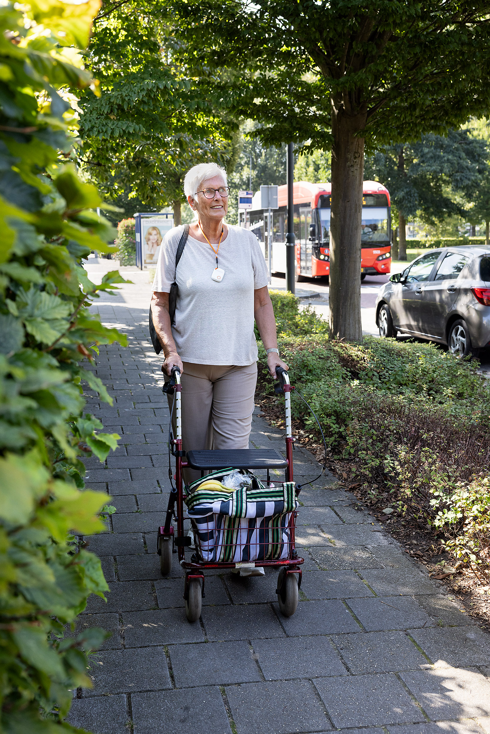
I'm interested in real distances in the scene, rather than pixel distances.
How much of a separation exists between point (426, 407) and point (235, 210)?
63633mm

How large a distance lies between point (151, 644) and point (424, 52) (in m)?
6.70

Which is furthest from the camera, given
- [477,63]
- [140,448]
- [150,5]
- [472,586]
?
[150,5]

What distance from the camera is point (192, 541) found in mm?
3311

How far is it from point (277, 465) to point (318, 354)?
4792mm

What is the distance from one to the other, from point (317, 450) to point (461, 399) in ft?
5.94

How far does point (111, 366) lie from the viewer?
956cm

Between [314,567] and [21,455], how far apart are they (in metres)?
2.93

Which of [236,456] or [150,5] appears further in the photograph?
[150,5]

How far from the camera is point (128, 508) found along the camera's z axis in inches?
179

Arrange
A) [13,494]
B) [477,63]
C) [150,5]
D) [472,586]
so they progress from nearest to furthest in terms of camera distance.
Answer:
[13,494], [472,586], [477,63], [150,5]

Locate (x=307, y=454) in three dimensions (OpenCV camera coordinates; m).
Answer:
(0.53, 0.75, 5.87)

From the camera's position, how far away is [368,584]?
362 cm

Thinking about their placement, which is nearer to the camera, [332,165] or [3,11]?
[3,11]

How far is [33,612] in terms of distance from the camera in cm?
122

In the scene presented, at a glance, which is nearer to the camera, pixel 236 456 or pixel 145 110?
pixel 236 456

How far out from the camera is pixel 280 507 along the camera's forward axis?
307cm

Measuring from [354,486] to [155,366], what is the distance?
197 inches

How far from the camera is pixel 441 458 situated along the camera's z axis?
459 cm

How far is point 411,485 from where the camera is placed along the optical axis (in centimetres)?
439

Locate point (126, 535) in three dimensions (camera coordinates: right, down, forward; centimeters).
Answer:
(-71, 101, 417)

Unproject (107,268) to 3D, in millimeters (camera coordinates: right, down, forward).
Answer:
(-7364, -5279, 37094)

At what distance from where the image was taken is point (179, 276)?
361 centimetres
